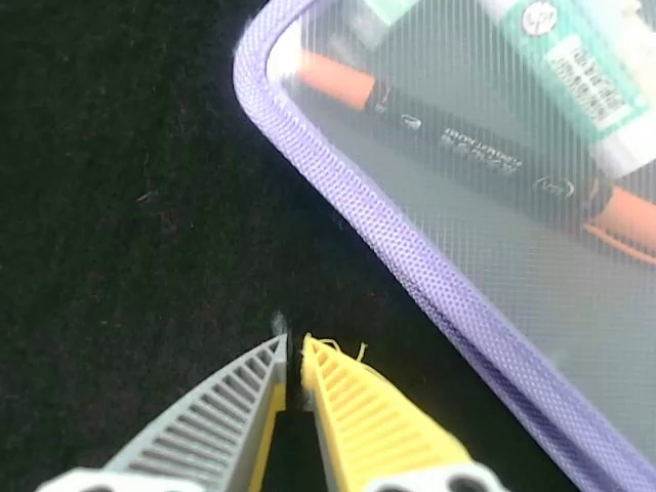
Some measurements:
1. What's the z-distance of the marker seen at <461, 154> from the camera? Answer in a sentence.
The distance from the camera to the marker seen at <461, 154> is 15.2 cm.
2. Checking: how far is the spot at <247, 180> from my camera right now? Answer in a sentence.
The spot at <247, 180> lies at roughly 14.7 cm from the camera.
3. the pouch seen at <492, 267> further than 20 cm from cam
No
4. How far into the scene is the spot at <107, 374>, counting from the camera? Answer in a sentence.
The distance between the lens and the spot at <107, 374> is 13.8 cm.
5. Is the spot at <411, 279> more than 7 cm from where the picture was taken?
Yes
6. Any idea how far the marker seen at <461, 154> is from the spot at <60, 390>? Answer in a sentence.
The real-world distance between the marker seen at <461, 154> and the spot at <60, 390> is approximately 14.2 cm.
